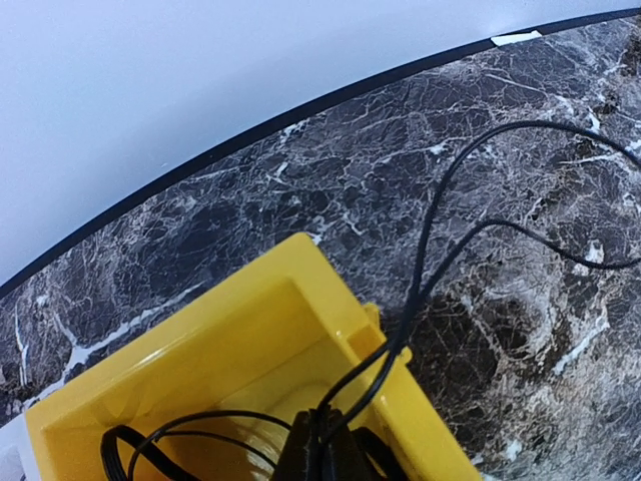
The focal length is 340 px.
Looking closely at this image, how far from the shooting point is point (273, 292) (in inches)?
3.55

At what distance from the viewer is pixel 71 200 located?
0.224m

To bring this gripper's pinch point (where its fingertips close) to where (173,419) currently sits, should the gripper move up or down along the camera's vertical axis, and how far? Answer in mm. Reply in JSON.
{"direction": "down", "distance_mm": 19}

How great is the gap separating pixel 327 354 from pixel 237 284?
0.073 m

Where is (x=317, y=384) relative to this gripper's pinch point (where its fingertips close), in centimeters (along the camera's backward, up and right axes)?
(-4.9, -0.8, 0.0)

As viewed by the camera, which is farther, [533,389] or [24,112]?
[24,112]

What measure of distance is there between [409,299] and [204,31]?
0.624 feet

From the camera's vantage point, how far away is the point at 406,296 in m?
0.156

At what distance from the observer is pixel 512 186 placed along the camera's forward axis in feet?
0.553

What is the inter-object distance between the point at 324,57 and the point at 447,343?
204mm

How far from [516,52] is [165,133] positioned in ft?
0.926

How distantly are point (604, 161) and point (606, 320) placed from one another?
106 mm

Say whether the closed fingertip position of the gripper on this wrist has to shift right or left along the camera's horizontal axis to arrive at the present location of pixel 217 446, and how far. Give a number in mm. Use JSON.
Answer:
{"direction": "left", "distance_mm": 45}

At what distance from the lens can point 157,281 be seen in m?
0.187

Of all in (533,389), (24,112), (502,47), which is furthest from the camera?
(502,47)

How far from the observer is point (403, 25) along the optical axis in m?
0.222

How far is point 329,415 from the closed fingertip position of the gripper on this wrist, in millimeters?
6

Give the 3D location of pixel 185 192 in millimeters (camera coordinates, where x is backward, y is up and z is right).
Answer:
(-211, 32, -82)

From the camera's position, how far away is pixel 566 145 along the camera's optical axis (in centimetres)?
17.3

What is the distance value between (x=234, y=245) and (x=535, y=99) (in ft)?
0.735

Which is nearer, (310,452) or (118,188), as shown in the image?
(310,452)

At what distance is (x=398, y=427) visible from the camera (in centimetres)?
6.7

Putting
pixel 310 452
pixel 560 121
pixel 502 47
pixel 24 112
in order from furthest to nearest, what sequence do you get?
1. pixel 502 47
2. pixel 560 121
3. pixel 24 112
4. pixel 310 452

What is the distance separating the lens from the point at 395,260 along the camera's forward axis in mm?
165

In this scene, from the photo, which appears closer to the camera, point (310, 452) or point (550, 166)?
point (310, 452)

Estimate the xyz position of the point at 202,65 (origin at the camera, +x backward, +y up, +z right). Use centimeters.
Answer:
(-19.3, 11.3, -7.0)

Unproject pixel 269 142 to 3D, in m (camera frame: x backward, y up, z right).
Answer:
(-0.215, 0.064, -0.027)
